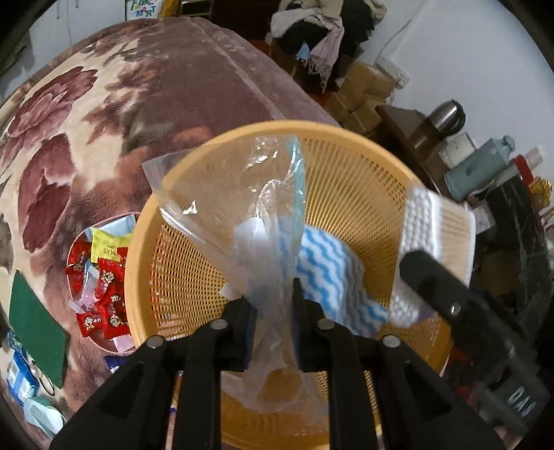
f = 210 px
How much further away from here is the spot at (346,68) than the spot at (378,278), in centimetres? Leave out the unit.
84.6
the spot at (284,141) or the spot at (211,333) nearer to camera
spot at (211,333)
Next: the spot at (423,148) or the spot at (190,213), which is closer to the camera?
spot at (190,213)
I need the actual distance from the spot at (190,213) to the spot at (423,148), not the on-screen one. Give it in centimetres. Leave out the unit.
90.6
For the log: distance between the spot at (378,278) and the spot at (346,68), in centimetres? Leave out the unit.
147.2
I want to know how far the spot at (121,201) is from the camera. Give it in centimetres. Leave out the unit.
20.9
